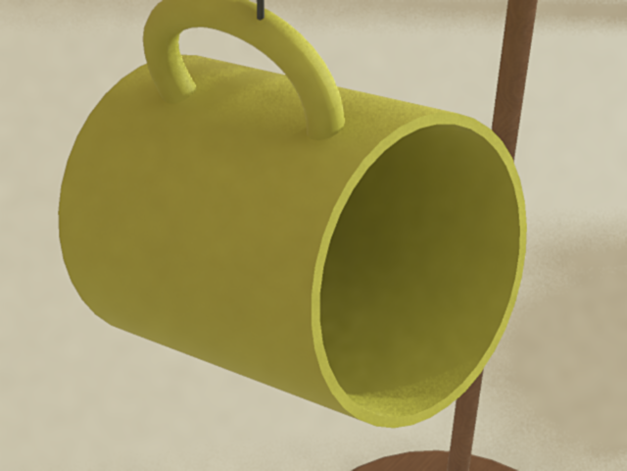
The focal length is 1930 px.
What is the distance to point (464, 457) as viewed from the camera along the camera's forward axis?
0.811 m

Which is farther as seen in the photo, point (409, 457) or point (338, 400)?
point (409, 457)

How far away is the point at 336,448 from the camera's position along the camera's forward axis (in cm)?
97.1

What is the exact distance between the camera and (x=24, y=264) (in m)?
1.042

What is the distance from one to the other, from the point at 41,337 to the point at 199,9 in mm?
537

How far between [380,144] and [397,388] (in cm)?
8.2

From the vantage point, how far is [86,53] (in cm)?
114.3

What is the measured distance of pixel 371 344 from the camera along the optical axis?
558 mm

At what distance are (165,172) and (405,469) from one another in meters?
0.454

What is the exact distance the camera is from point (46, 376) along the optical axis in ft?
3.267

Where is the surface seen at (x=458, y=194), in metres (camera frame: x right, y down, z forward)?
(0.041, -0.012, 0.549)

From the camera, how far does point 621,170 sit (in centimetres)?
109.2

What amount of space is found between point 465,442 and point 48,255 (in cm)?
32.9

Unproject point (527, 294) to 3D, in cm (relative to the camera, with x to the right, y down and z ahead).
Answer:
(11.5, 3.2, 103.4)

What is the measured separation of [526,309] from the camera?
1.028m

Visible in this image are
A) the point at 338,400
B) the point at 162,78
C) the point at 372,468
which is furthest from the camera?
the point at 372,468

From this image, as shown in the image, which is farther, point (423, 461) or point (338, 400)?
point (423, 461)

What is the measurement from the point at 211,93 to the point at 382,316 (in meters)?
0.085

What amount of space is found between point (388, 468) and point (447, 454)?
0.030m

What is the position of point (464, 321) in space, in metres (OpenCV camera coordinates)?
(0.043, 0.024, 0.547)

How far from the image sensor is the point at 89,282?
0.550 meters

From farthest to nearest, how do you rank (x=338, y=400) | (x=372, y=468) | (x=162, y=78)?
1. (x=372, y=468)
2. (x=162, y=78)
3. (x=338, y=400)

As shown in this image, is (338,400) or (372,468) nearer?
(338,400)
